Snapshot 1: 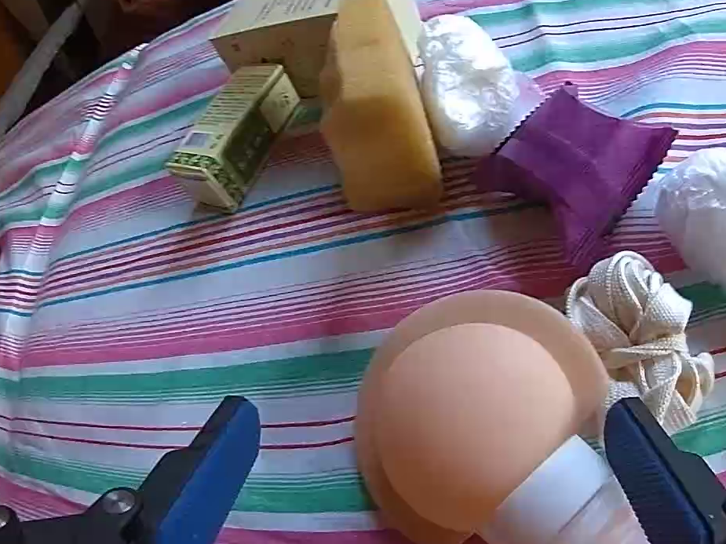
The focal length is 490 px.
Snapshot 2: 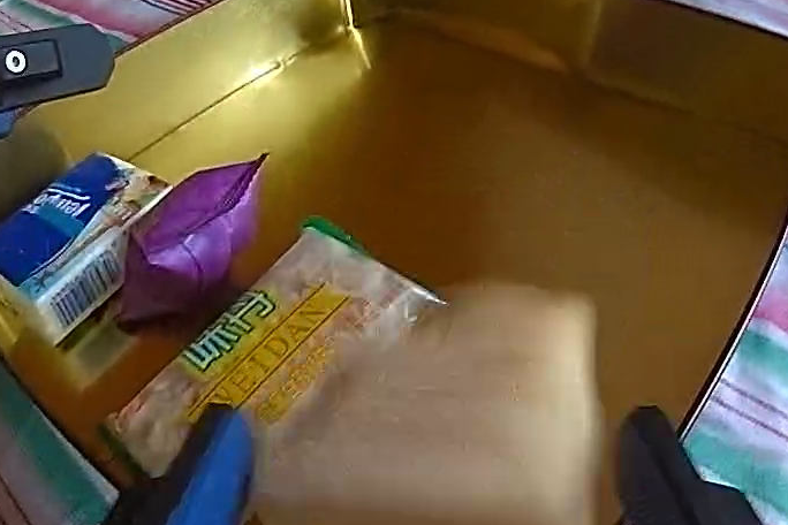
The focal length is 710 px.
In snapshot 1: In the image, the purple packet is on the right.
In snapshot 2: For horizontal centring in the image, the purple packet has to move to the right.
